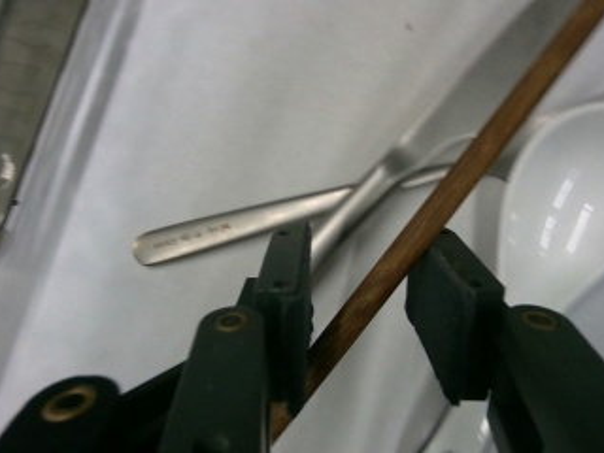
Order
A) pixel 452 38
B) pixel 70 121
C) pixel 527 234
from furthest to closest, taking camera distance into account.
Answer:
pixel 70 121 > pixel 452 38 > pixel 527 234

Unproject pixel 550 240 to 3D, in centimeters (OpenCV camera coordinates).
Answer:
(7.6, 0.4, 12.0)

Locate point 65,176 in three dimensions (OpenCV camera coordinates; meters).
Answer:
(-0.094, -0.020, 0.168)

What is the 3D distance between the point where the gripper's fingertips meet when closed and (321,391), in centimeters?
5.5

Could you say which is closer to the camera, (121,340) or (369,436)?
(369,436)

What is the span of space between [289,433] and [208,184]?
93mm

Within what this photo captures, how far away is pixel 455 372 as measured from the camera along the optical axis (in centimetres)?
7.3

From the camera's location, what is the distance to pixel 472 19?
150 millimetres

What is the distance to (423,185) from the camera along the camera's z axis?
0.141m

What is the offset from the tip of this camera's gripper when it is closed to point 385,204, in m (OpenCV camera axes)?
(0.013, -0.015, 0.031)

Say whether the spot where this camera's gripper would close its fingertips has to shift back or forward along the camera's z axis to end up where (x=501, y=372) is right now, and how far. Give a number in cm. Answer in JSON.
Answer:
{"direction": "back", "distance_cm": 4.9}

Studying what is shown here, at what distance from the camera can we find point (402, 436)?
13.0cm

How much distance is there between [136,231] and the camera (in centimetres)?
15.8

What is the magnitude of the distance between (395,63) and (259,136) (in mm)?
58

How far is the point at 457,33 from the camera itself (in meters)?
0.150

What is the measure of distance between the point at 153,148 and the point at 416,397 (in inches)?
5.20

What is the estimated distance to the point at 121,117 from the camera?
168 millimetres

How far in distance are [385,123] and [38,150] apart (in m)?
0.138

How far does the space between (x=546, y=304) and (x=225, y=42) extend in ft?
0.492

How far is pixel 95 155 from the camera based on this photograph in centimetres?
16.7

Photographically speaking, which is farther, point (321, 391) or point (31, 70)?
point (31, 70)

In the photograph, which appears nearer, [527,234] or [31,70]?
[527,234]

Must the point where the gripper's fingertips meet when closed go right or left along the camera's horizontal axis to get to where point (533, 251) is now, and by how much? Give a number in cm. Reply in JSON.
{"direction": "right", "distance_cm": 5.4}

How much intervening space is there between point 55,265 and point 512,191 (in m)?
0.166

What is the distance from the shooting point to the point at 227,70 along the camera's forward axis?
164mm

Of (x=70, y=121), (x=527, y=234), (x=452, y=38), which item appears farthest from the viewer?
(x=70, y=121)

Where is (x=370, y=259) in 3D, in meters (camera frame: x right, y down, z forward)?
(0.024, 0.011, 0.141)
